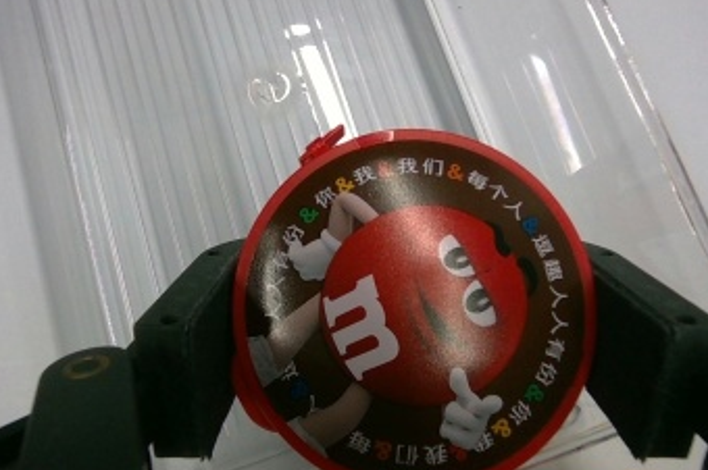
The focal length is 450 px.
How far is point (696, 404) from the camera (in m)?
0.07
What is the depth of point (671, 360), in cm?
6.6
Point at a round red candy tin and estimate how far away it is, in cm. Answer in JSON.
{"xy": [413, 283], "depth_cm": 8.0}
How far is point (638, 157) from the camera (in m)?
0.18
